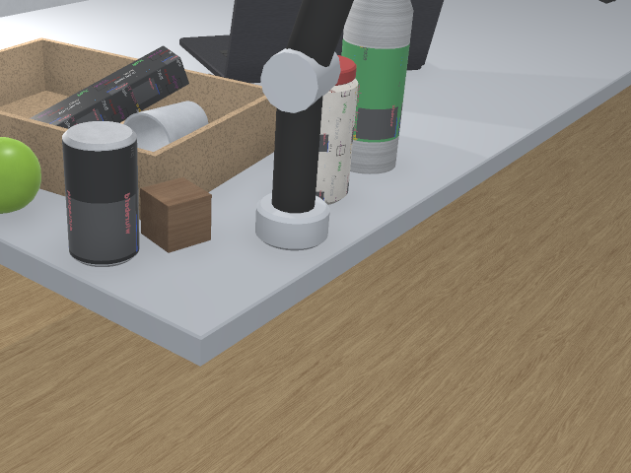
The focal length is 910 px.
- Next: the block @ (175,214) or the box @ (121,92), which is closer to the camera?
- The block.
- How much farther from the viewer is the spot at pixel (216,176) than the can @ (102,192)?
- ~20.9 cm.
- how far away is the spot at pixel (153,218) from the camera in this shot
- ~87.6 cm.
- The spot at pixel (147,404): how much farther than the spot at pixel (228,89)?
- ~89.0 cm.
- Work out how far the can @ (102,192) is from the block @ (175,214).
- ~8.3 cm.
